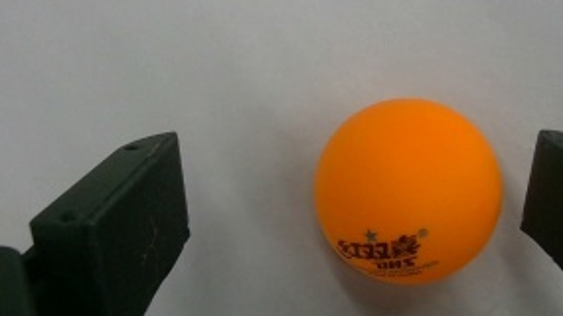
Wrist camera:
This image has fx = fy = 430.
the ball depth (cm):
8
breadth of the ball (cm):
4
